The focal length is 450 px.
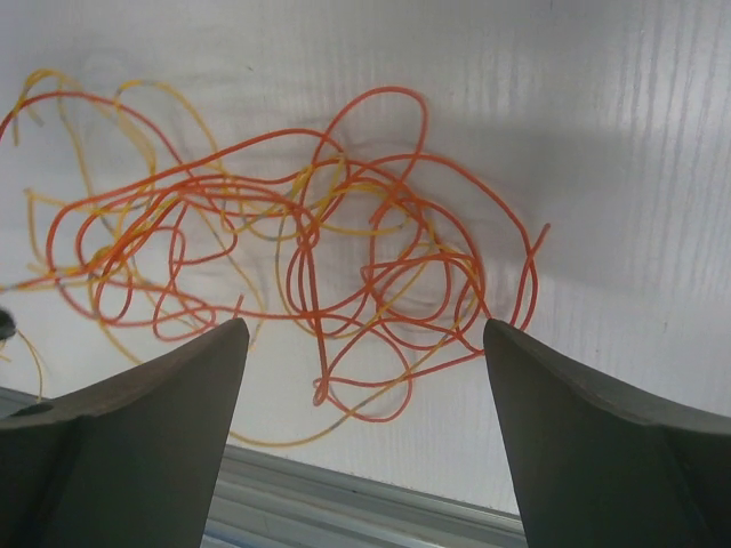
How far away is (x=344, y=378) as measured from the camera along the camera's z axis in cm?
24.7

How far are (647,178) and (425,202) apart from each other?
8.4 centimetres

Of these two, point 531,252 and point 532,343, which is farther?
point 531,252

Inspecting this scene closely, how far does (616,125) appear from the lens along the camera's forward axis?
164 mm

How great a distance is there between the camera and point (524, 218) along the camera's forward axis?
18.5 cm

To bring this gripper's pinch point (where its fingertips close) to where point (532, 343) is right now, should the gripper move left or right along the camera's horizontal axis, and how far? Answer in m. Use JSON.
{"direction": "right", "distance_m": 0.044}

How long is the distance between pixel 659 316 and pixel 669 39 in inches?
4.00

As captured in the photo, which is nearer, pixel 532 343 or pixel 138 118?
pixel 532 343

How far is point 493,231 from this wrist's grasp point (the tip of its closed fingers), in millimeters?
76

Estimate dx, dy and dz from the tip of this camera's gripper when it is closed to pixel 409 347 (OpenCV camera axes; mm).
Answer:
(20, 20, 76)

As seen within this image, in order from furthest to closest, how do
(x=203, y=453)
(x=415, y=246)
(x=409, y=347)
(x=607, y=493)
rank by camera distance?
(x=409, y=347)
(x=415, y=246)
(x=203, y=453)
(x=607, y=493)

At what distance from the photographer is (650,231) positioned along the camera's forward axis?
0.17 meters

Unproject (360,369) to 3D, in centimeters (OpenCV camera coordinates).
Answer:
(-0.7, 5.2, 24.1)

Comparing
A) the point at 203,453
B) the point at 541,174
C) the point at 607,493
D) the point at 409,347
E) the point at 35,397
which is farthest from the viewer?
the point at 35,397

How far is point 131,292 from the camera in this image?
0.912 ft

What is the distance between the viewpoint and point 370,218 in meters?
0.21

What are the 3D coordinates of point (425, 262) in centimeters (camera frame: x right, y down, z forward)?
(2.4, -0.5, 20.6)

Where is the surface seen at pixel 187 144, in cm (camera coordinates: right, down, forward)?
(-9.3, -6.4, 22.6)

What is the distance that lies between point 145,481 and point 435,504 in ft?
0.72

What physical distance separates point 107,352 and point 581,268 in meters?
0.30

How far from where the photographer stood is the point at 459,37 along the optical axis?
0.17 metres

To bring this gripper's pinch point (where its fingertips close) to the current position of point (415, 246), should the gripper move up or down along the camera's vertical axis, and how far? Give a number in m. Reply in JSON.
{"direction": "up", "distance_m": 0.030}

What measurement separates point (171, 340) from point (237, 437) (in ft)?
0.25

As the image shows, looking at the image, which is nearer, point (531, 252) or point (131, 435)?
point (131, 435)

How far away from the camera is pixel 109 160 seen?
0.24 meters

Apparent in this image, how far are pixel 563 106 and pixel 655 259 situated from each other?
69 millimetres

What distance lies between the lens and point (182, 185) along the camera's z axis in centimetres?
23.5
